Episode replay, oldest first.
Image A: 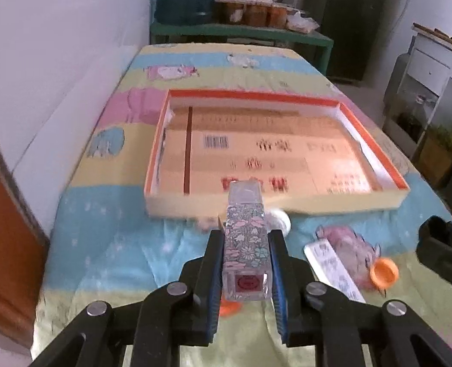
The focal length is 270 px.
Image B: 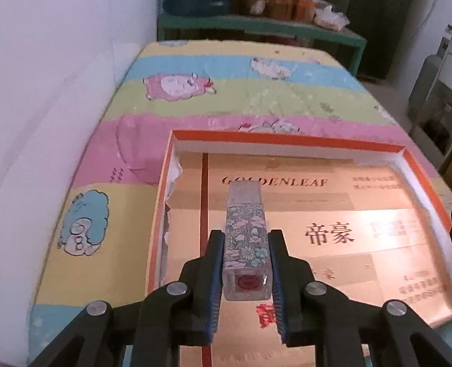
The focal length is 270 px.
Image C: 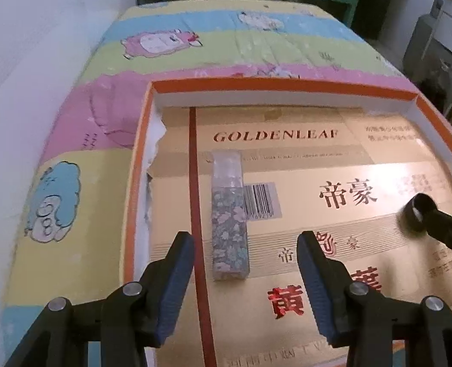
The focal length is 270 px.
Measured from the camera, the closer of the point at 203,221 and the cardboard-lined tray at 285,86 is the point at 203,221.
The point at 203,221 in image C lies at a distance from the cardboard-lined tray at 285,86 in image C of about 15 cm.
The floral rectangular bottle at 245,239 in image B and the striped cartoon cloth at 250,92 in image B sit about 35 cm from each other.
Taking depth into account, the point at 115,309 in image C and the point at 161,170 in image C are 13 cm apart.
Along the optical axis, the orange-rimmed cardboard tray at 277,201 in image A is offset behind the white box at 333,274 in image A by 4 cm.
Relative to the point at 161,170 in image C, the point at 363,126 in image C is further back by 5 cm.
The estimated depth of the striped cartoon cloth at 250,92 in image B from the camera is 41 cm.
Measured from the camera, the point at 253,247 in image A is 11 cm away.
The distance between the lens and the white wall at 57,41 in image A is 22 cm.
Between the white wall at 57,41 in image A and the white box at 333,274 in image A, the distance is 37 cm.
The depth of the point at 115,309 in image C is 7 cm.
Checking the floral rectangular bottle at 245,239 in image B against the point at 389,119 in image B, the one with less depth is the floral rectangular bottle at 245,239 in image B.
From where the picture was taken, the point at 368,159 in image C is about 21 cm away.
